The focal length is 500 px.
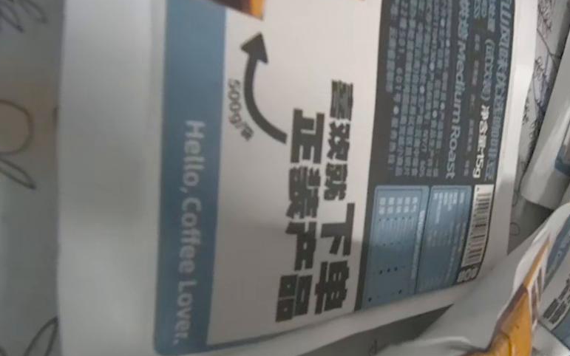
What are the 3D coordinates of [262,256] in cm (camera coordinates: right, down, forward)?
(-0.3, 1.3, 8.8)

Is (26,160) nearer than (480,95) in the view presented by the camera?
Yes

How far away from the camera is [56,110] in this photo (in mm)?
79

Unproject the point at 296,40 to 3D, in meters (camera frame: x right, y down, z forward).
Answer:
(0.003, -0.021, 0.088)

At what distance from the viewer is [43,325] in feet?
0.264

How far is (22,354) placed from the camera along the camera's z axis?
3.12 inches

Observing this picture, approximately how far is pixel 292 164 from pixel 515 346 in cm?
7.1

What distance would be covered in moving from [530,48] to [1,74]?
128mm

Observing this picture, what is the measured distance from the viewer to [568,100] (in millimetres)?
165

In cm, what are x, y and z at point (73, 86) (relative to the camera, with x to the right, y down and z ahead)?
(-2.5, -1.0, 7.1)

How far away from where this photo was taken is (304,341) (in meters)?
0.098

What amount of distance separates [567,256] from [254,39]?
0.498 feet

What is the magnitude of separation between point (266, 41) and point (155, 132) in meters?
0.023

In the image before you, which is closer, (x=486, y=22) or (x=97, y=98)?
(x=97, y=98)

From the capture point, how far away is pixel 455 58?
0.379 ft

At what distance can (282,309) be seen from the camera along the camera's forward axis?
9.2 centimetres

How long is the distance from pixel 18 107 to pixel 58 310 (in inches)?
1.09

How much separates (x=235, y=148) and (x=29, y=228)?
0.030 metres

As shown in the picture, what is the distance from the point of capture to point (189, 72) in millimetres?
79

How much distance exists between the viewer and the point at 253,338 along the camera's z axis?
9.1 centimetres
